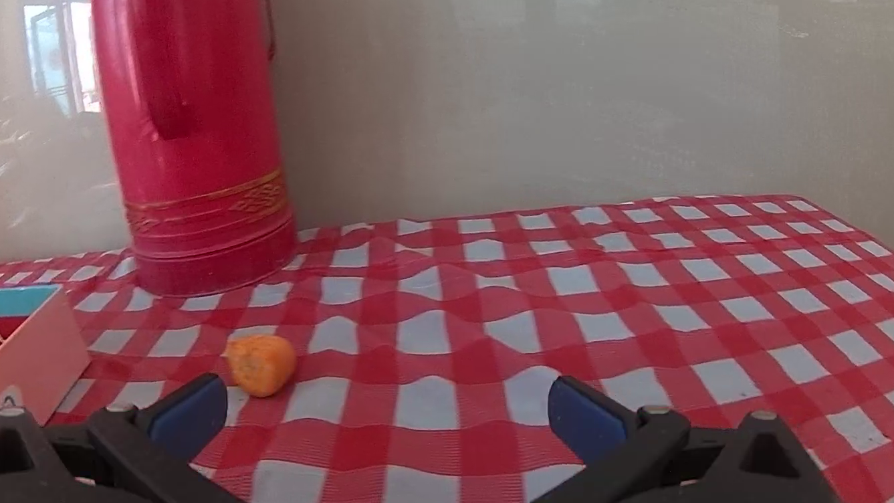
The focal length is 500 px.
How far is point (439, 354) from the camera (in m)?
0.266
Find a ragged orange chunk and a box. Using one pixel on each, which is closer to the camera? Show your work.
Ragged orange chunk: pixel (261, 361), depth: about 23.8 cm
Box: pixel (20, 367), depth: about 21.1 cm
Comparison: 21.1 < 23.8
Answer: box
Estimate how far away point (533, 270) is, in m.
0.346
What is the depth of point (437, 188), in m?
0.489
